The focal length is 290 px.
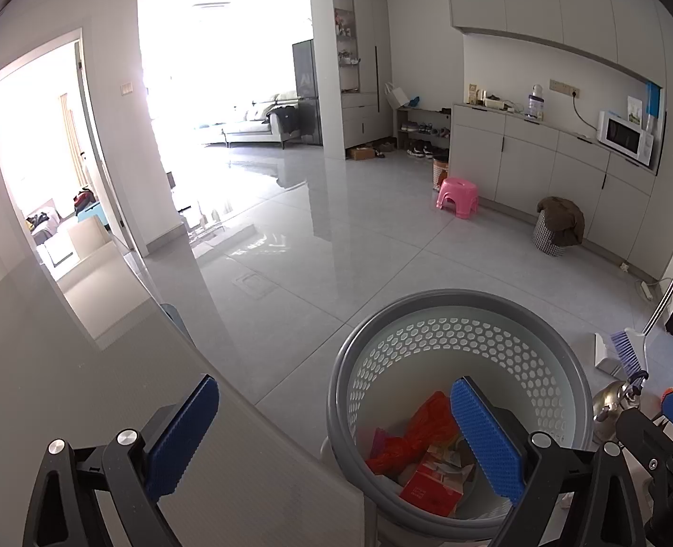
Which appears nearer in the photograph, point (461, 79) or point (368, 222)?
point (368, 222)

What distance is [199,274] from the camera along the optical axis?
169.9cm

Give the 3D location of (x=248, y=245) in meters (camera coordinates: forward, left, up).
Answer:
(1.906, 0.594, 0.195)

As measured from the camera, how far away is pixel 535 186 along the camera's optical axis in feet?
5.728

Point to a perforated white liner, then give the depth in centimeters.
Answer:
(458, 311), 32.2 centimeters

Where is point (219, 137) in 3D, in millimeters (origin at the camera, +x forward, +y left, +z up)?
(4936, 2264, 2713)

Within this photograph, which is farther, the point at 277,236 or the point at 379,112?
the point at 379,112

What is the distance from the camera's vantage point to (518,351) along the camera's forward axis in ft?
0.969

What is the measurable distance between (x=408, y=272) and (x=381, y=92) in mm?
3079

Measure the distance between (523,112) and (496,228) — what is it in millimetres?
1021

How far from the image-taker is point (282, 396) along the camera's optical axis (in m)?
1.012

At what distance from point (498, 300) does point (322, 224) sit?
71.84 inches

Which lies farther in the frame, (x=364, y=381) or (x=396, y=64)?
(x=396, y=64)

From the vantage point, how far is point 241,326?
1315 mm

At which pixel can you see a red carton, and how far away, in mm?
(430, 493), 199 mm

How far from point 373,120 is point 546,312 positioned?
127.17 inches

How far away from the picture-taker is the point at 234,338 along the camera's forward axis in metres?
1.259

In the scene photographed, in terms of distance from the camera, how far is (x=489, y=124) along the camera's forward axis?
5.759 ft

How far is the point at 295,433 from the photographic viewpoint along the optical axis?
2.911 ft
